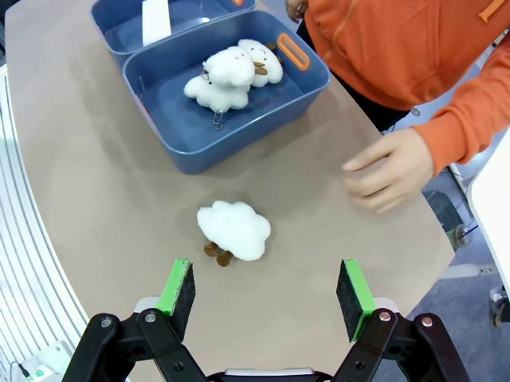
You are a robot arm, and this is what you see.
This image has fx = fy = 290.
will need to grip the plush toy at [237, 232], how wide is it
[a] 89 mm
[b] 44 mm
[a] 89 mm
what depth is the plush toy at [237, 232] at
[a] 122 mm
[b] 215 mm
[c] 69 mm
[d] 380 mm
[d] 380 mm
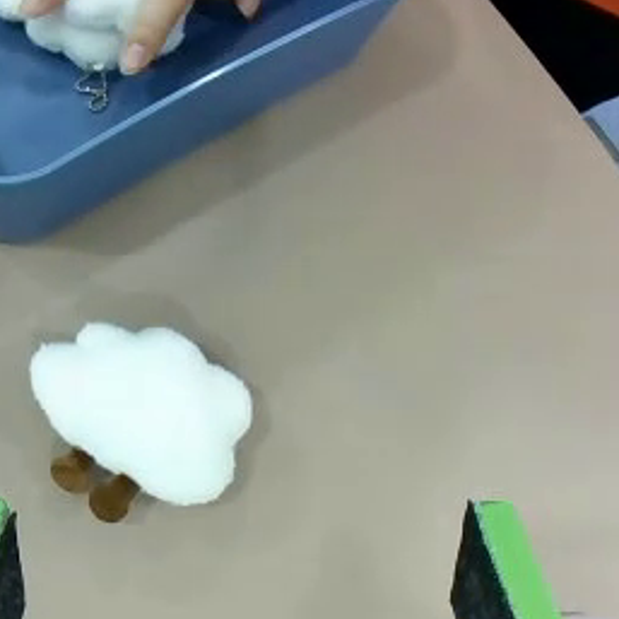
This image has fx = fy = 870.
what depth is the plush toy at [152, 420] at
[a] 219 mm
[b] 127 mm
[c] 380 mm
[c] 380 mm
